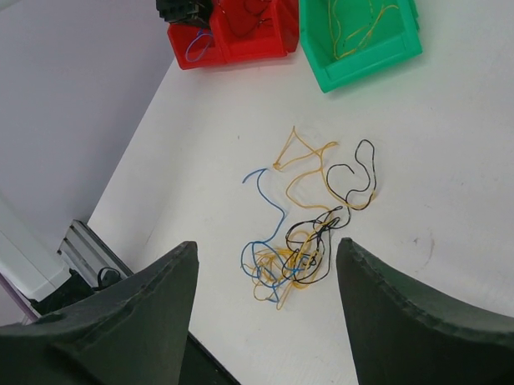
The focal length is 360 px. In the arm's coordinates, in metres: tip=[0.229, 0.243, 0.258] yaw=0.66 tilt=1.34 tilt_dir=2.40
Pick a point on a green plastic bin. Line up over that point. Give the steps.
Green plastic bin: pixel (393, 45)
Spot straight below the gripper: (420, 307)
Offset right in the image ≈ 0.027 m, ignoring height (the point only appears left of the landing spot because of the viewpoint)
Offset up in the image ≈ 0.269 m
Image right, in the arm's axes = (cos(yaw), sin(yaw)) = (cos(0.66), sin(0.66)) = (0.790, 0.613)
Image up, in the arm's axes = (-sin(yaw), cos(yaw)) = (-0.613, 0.790)
Move = offset right × image right + offset up × image up = 0.027 × (0.790, 0.613) + 0.269 × (-0.613, 0.790) = (-0.144, 0.229) m
New position = tip + move = (0.229, 0.243) + (-0.144, 0.229) = (0.085, 0.472) m
Distance to move = √((-0.144)² + 0.229²) = 0.271 m
Lined up before the move (within 0.02 m)? 0.271 ≥ 0.02, so no
